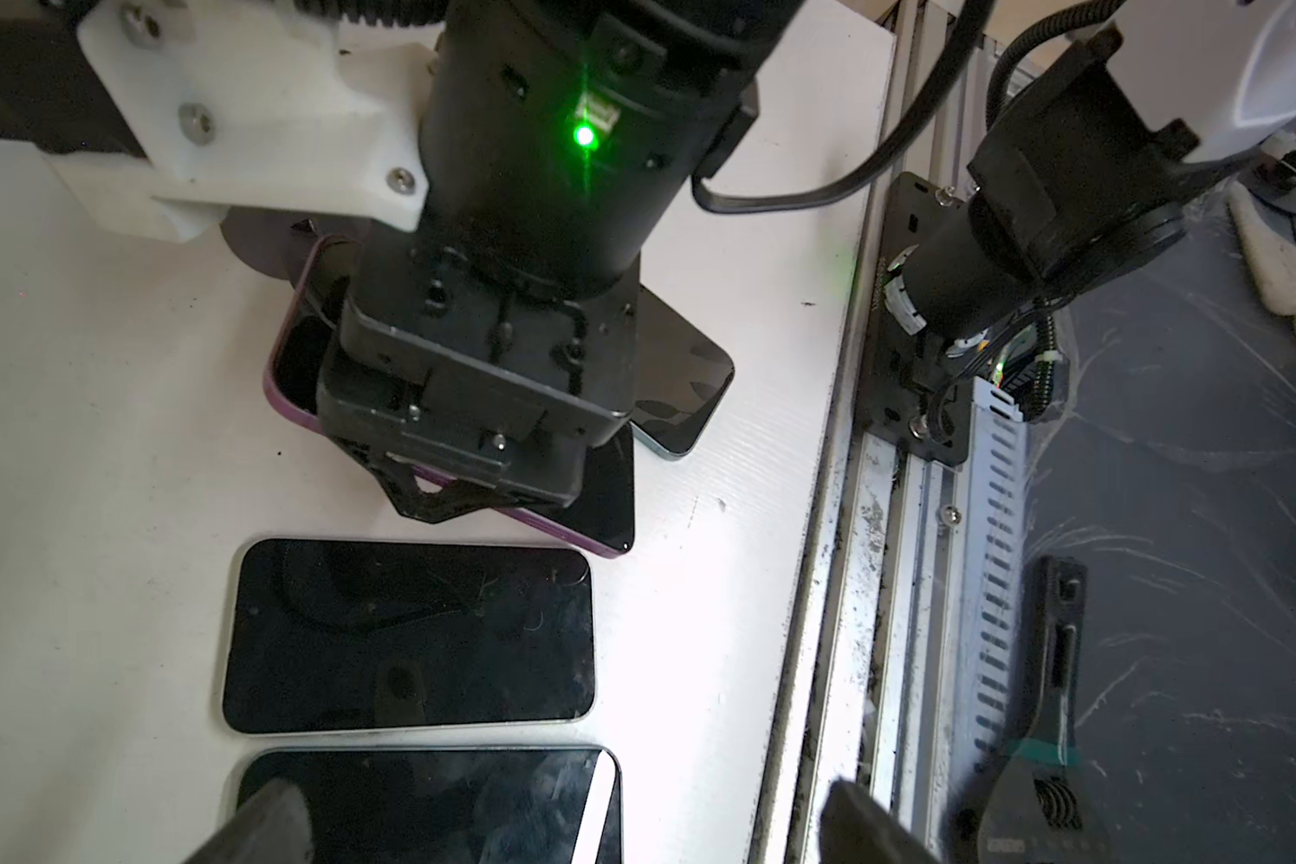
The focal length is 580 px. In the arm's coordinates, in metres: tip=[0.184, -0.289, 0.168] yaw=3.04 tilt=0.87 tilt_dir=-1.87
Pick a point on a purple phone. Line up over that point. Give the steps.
Purple phone: at (594, 522)
Where the gripper would land: (478, 771)
Offset right in the picture ≈ 0.038 m
Offset up in the picture ≈ 0.084 m
Picture right, in the arm's axes = (cos(yaw), sin(yaw)) = (cos(3.04), sin(3.04)) = (-0.995, 0.101)
Picture up, in the arm's axes = (-sin(yaw), cos(yaw)) = (-0.101, -0.995)
Move = offset right × picture right + offset up × picture up = 0.038 × (-0.995, 0.101) + 0.084 × (-0.101, -0.995) = (-0.046, -0.080) m
Goal = tip + move = (0.184, -0.289) + (-0.046, -0.080) = (0.138, -0.369) m
Length of the move = √((-0.046)² + (-0.080)²) = 0.092 m
Lined up to begin with (within 0.02 m)? 0.092 ≥ 0.02, so no
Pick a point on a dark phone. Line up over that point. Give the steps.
Dark phone: at (380, 634)
Where the gripper would land: (478, 771)
Offset right in the picture ≈ -0.042 m
Offset up in the picture ≈ 0.048 m
Picture right, in the arm's axes = (cos(yaw), sin(yaw)) = (cos(3.04), sin(3.04)) = (-0.995, 0.101)
Picture up, in the arm's axes = (-sin(yaw), cos(yaw)) = (-0.101, -0.995)
Move = offset right × picture right + offset up × picture up = -0.042 × (-0.995, 0.101) + 0.048 × (-0.101, -0.995) = (0.037, -0.052) m
Goal = tip + move = (0.184, -0.289) + (0.037, -0.052) = (0.221, -0.341) m
Length of the move = √(0.037² + (-0.052)²) = 0.064 m
Lined up to begin with (within 0.02 m)? 0.064 ≥ 0.02, so no
